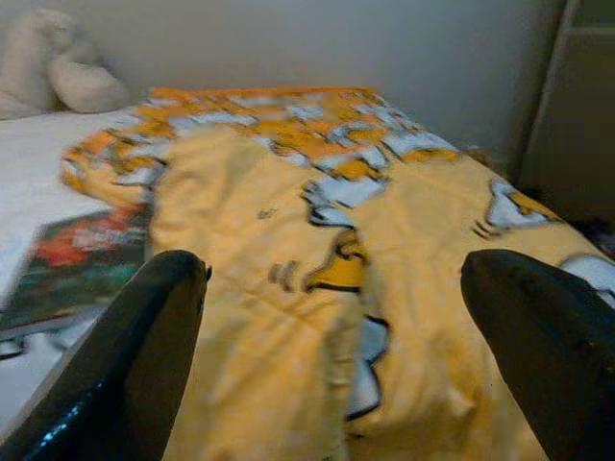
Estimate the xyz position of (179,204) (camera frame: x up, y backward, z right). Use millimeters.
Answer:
(27, -470, -154)

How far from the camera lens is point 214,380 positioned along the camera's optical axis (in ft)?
1.03

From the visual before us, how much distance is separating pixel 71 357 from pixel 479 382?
0.31 meters

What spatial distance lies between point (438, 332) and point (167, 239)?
299 mm

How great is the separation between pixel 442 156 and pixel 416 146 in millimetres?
62

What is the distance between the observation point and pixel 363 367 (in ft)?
1.04

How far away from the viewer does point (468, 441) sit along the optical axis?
30.4cm

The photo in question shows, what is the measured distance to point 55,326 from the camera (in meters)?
0.36

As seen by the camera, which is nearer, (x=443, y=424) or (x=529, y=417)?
(x=529, y=417)

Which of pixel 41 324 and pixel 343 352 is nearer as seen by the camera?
pixel 343 352

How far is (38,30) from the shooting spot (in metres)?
1.13

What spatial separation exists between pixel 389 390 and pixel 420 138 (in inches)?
23.62

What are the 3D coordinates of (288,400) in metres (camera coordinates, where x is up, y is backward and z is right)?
(-0.129, -0.290, -0.015)

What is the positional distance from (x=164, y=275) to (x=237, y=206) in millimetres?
383

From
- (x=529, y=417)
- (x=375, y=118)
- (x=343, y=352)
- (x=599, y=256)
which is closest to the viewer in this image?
(x=529, y=417)

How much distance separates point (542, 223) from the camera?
49.1 centimetres

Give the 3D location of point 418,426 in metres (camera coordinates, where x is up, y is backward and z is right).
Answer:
(-0.156, -0.305, 0.085)

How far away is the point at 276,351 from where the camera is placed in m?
0.31

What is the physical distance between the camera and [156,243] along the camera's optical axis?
0.44 meters

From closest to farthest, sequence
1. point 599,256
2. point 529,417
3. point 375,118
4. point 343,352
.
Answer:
point 529,417, point 343,352, point 599,256, point 375,118

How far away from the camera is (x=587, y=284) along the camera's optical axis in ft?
0.25

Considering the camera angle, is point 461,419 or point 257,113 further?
point 257,113
